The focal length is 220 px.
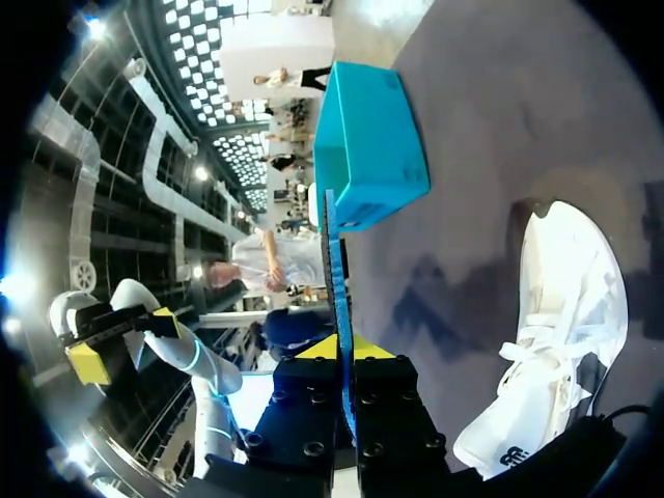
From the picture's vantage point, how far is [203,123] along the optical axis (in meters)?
5.062

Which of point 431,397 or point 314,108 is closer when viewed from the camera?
point 431,397

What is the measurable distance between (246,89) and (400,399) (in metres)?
6.450

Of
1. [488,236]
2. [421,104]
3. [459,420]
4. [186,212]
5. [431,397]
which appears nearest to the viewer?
[488,236]

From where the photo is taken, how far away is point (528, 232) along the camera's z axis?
13.0 centimetres

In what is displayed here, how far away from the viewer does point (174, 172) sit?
185.16 inches

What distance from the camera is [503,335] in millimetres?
200

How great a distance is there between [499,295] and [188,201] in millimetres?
7452

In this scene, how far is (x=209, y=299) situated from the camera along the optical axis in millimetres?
6303

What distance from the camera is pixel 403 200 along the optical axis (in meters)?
0.384

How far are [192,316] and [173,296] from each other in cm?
100.0

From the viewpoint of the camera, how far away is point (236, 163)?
22.484 ft

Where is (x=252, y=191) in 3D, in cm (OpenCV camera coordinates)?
(-358.4, -242.9, 754.0)

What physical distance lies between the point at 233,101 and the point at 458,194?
260.05 inches

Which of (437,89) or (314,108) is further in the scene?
(314,108)

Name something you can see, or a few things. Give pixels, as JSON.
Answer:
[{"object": "insole", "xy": [333, 265]}, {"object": "shoe", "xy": [565, 311]}]

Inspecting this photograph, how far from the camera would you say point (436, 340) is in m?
0.343

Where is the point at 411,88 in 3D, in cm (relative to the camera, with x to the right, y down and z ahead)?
(12.5, -32.2, 31.9)
